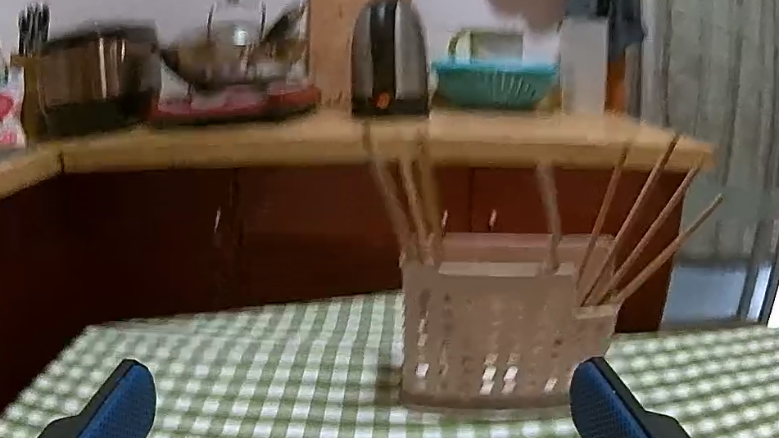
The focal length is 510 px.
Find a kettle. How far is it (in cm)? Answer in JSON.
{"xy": [389, 59], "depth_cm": 84.2}
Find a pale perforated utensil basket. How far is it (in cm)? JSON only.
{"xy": [498, 332], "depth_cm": 38.6}
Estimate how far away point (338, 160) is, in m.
0.737
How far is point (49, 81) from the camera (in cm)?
87.0
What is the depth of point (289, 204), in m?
0.784
